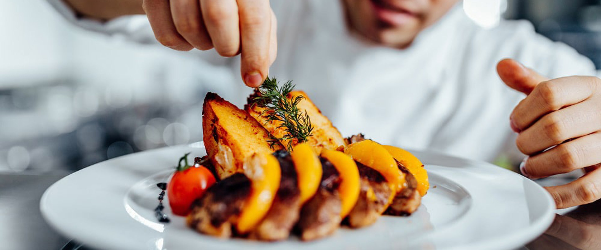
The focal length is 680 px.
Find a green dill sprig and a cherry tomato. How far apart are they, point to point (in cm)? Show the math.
Green dill sprig: pixel (283, 111), depth: about 46.1 cm
Cherry tomato: pixel (187, 186), depth: about 38.5 cm
Gap across the image: about 6.8 cm
Depth gap = 46.1 - 38.5 = 7.6 cm
Distance = sqrt(gap across the image^2 + depth gap^2) = sqrt(6.8^2 + 7.6^2) = 10.2 cm
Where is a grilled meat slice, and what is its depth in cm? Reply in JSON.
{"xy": [281, 204], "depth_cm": 33.0}
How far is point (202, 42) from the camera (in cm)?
40.9
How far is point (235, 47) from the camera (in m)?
0.399
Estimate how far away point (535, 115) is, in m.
0.469
